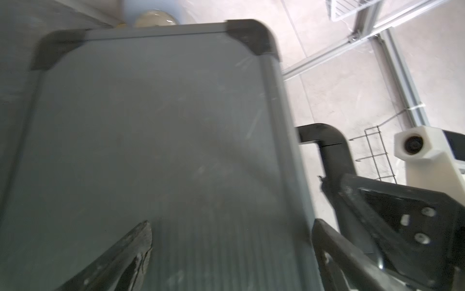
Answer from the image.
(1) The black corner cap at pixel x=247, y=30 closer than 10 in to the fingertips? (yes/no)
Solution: Yes
